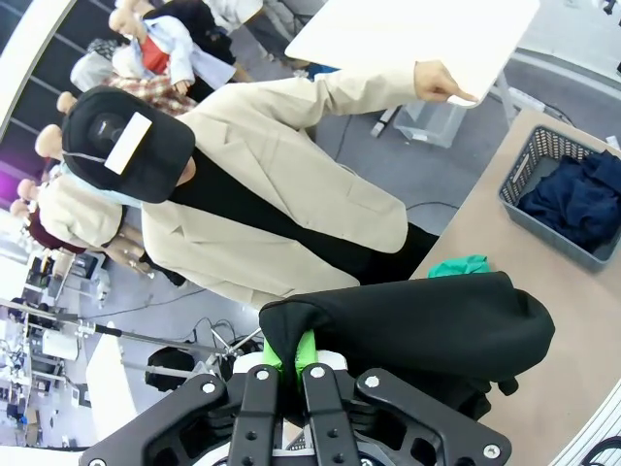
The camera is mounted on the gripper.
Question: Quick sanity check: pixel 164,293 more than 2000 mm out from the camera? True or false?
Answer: true

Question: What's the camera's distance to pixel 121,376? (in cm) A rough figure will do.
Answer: ~169 cm

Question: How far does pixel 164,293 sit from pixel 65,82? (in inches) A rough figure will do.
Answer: ~157 in

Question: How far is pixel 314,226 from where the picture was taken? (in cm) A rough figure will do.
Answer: ~75 cm

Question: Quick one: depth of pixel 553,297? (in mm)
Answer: ~649 mm

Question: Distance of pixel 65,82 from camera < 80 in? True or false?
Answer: false

